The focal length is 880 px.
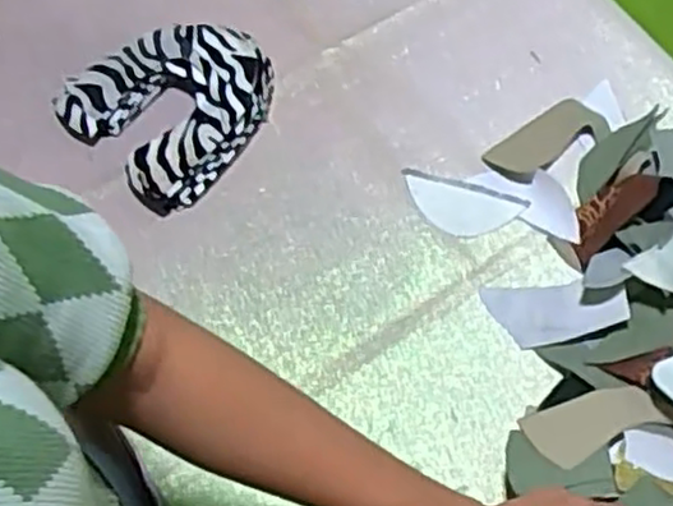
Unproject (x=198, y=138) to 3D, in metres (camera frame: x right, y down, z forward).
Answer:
(-0.122, -0.101, 0.777)

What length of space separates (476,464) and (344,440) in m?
0.26

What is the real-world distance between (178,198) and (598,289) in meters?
0.36

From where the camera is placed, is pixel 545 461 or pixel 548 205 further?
pixel 548 205

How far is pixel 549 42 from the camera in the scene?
85.4cm

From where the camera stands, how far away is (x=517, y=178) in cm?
77.5

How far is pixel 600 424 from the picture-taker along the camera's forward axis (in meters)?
0.64

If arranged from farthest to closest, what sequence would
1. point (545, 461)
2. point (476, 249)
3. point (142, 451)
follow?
point (476, 249), point (142, 451), point (545, 461)

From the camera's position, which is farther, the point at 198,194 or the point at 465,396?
the point at 198,194

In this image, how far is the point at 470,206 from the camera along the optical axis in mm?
777

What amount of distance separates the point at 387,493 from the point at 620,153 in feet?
1.44

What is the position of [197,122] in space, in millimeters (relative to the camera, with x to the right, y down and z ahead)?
(-124, -117, 785)

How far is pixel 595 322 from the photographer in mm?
704

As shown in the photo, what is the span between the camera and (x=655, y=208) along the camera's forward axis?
70.1 centimetres

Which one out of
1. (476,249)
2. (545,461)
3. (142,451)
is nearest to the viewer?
(545,461)

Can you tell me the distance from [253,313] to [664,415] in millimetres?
333

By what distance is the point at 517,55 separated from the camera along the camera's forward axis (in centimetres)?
85.4

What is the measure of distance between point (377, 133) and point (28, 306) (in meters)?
0.52

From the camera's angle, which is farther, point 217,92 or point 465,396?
point 217,92

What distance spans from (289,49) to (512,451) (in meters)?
0.45

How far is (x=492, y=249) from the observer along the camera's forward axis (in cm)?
76.3

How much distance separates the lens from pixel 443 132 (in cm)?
81.4

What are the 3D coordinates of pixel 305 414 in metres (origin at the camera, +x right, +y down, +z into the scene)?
(-0.016, 0.084, 0.454)
